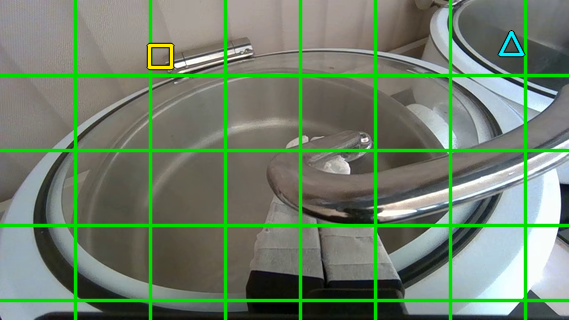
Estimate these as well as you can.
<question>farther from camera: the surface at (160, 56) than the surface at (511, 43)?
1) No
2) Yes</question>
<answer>1) No</answer>
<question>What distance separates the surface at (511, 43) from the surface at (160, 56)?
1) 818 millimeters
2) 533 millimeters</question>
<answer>2) 533 millimeters</answer>
